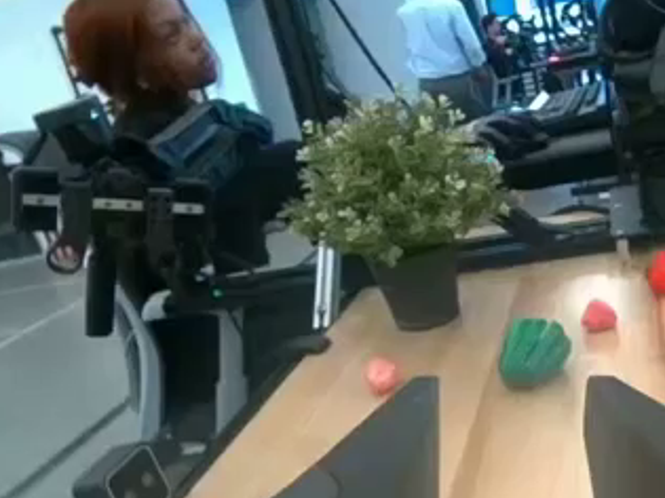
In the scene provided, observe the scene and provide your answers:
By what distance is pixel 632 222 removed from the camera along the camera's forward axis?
0.703 m

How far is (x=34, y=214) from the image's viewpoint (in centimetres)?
79.8

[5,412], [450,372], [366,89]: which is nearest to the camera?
[450,372]

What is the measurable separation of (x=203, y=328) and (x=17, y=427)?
2.466 metres

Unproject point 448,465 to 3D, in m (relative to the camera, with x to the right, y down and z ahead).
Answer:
(0.074, 0.138, 0.424)

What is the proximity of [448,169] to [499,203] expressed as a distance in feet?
0.193

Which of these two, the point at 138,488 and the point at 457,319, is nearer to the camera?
the point at 138,488

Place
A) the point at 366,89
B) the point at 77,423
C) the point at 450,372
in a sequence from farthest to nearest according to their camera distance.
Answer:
the point at 77,423, the point at 366,89, the point at 450,372

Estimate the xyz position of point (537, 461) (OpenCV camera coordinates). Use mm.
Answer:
(124, 130, 397)

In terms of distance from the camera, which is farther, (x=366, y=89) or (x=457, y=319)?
(x=366, y=89)

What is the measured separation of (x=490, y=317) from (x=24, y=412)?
2994 mm

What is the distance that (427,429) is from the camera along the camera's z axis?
0.084 meters

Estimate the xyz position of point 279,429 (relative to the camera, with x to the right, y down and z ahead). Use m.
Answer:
(-0.039, 0.141, 0.542)

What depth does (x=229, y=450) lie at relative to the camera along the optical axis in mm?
537

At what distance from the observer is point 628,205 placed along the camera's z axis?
752 mm

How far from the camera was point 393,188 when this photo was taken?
1.901 ft

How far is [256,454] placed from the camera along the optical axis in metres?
0.516

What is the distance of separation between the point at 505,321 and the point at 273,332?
0.289 m

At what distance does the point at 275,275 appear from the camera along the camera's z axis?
91.6 centimetres

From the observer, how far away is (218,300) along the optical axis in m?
0.920

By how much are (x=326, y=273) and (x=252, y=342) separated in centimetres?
13.6

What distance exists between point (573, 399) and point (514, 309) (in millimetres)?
191

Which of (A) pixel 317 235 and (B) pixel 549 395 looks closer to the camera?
(B) pixel 549 395
